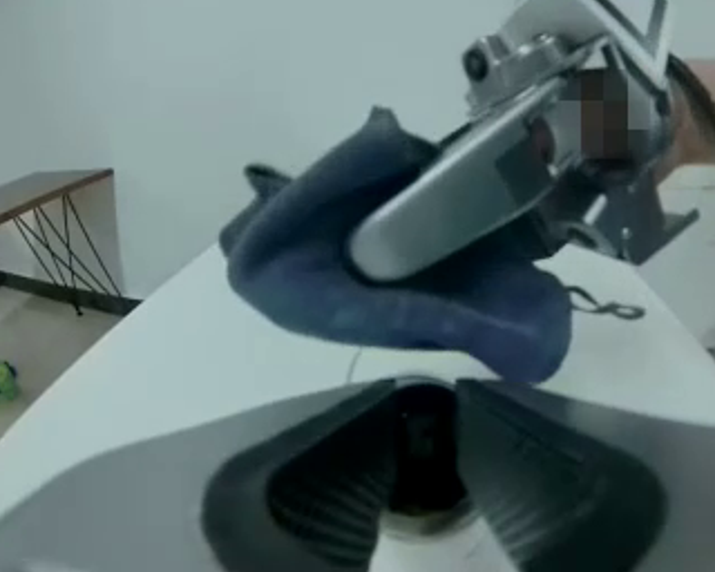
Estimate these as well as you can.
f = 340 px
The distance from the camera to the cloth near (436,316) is 11.7 centimetres.
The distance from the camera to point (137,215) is 120.1 centimetres.
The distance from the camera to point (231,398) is 26.1 centimetres.
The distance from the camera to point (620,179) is 11.5 centimetres.
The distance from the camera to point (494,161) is 10.0 centimetres.
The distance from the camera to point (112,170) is 112.3 centimetres.
